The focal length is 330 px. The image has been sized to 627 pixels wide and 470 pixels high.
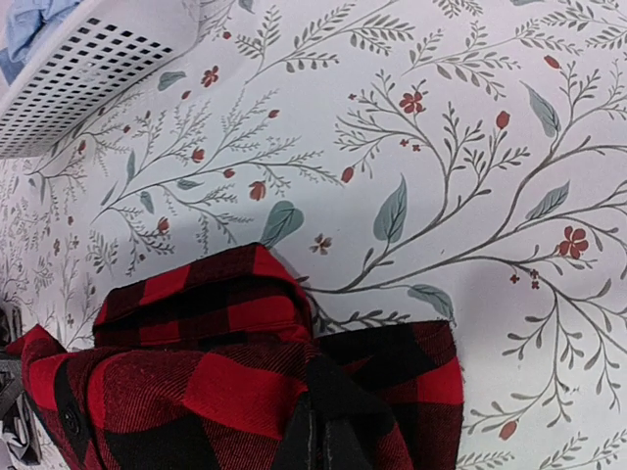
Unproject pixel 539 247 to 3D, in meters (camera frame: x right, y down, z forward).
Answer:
(0.102, 0.006, 0.129)

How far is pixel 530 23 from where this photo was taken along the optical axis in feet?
0.445

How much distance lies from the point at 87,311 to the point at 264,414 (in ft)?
0.761

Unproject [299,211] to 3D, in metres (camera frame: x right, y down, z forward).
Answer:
(-0.008, -0.011, 0.174)

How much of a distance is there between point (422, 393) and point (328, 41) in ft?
0.635

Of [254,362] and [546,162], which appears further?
[546,162]

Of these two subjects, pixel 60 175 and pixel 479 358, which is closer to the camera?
pixel 479 358

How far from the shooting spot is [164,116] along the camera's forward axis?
0.224 meters

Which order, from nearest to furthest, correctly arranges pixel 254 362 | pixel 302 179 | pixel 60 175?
1. pixel 254 362
2. pixel 302 179
3. pixel 60 175

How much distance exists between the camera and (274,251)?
0.580 ft

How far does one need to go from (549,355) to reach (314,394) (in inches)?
4.47

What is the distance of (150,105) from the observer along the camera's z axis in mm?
233

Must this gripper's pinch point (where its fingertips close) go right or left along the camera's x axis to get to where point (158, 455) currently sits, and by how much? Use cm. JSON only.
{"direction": "left", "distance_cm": 5.6}

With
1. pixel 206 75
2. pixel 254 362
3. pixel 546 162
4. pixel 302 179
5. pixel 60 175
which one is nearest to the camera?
pixel 254 362

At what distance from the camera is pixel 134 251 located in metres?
0.219

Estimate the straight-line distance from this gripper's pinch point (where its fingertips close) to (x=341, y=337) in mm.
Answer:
58

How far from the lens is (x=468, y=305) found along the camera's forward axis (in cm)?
13.9

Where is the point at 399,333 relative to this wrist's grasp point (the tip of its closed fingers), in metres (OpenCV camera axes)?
(0.036, -0.008, 0.047)

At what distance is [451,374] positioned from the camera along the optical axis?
0.125m

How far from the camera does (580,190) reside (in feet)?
0.403

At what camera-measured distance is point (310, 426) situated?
0.237 feet

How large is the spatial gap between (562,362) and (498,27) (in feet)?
0.582

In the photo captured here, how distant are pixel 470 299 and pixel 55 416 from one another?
190mm

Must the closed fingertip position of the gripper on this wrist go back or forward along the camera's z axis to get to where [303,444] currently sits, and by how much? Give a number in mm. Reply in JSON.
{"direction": "back", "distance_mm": 29}

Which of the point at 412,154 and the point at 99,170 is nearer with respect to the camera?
the point at 412,154

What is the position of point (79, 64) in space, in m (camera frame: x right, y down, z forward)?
(-0.165, -0.119, 0.172)

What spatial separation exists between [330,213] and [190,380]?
0.342 ft
